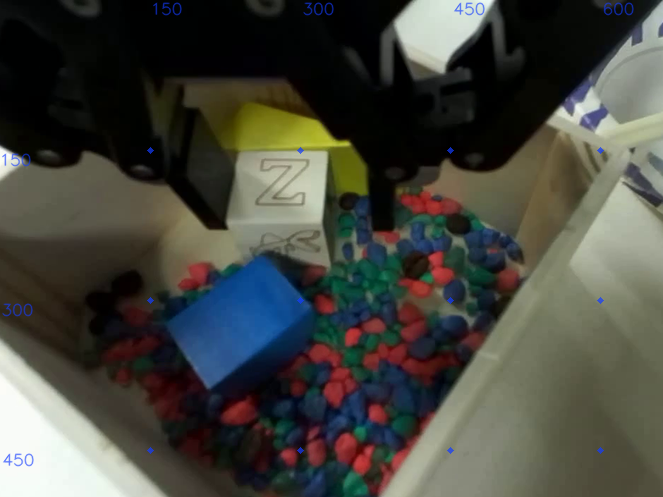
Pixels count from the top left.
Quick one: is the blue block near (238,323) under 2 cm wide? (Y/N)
N
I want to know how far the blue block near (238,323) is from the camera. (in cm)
15.2 cm
